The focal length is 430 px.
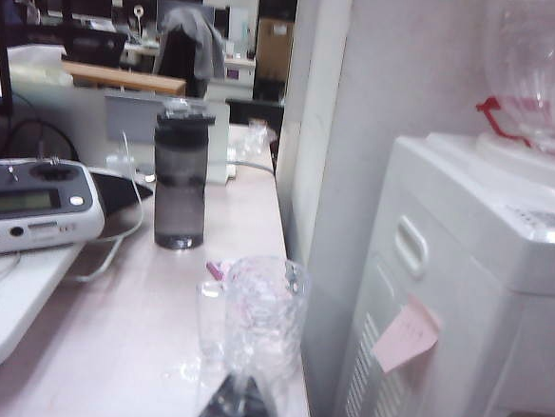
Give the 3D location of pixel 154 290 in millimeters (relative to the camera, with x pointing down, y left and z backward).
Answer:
(99, 149, -521)

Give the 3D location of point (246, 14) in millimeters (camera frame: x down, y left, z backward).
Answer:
(-2072, 331, -4671)

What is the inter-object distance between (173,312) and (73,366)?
11.6 centimetres

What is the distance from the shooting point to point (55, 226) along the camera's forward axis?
455 millimetres

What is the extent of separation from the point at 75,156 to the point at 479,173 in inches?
26.34

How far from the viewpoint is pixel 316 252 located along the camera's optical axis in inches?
24.35

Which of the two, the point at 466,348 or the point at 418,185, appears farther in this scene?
the point at 418,185

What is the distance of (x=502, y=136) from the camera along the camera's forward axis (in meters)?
0.455

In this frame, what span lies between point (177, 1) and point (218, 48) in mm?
1829

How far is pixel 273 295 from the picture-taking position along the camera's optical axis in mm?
409

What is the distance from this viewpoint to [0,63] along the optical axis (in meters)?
0.602

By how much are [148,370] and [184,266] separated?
0.192 meters

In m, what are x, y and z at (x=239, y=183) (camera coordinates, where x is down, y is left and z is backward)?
(-0.053, 0.079, -0.902)

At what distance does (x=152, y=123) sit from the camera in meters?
0.829

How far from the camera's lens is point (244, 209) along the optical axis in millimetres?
777

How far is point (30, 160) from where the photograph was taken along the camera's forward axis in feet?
1.778

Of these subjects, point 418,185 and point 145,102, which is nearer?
point 418,185

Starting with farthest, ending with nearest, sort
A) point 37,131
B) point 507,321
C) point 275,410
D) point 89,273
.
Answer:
point 37,131 > point 89,273 > point 275,410 > point 507,321

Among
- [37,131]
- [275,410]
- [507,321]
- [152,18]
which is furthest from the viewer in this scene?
[152,18]

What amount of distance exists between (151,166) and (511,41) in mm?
647

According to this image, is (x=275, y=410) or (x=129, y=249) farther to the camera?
(x=129, y=249)

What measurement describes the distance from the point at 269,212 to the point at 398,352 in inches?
16.16

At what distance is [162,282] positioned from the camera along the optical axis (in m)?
0.540
